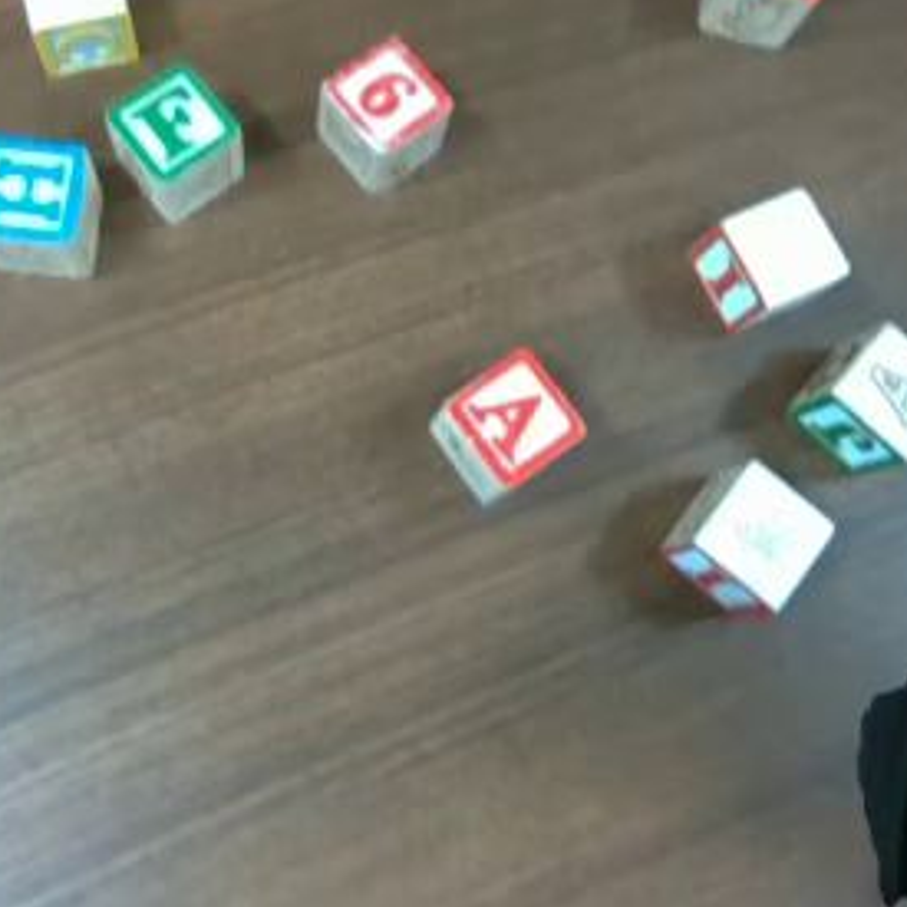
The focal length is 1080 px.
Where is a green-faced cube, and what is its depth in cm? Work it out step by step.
Location: (173, 126)
Endpoints: (143, 89), (214, 196)
Apparent size = sqrt((214 - 143)**2 + (196 - 89)**2) = 128 px
Real size ~ 3.8 cm
Distance = focal length * real size / apparent size = 1080 * 3.8 / 128 = 32.1 cm
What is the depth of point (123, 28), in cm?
33.3
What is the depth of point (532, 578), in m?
0.314
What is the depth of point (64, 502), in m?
0.310
